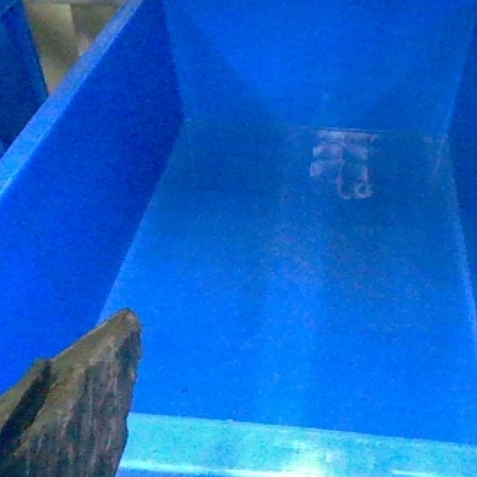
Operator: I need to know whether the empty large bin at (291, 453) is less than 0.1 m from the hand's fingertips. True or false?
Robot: False
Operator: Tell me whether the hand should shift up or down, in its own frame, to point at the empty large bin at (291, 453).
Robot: Down
